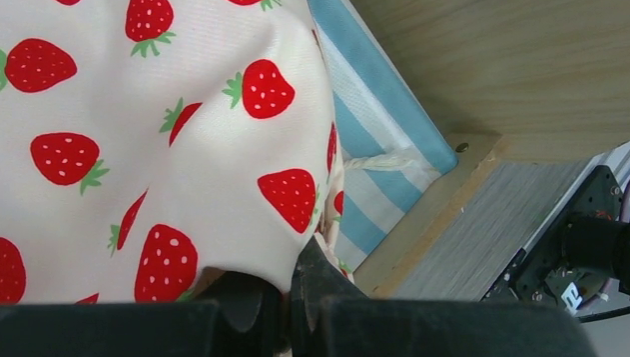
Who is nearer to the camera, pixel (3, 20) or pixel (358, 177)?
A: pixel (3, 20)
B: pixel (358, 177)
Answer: A
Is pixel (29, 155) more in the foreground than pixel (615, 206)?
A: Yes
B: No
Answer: A
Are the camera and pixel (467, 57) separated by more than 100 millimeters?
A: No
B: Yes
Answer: B
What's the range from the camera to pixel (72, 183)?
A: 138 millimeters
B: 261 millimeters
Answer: A
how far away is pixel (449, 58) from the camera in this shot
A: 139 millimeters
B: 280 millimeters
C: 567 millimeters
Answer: B
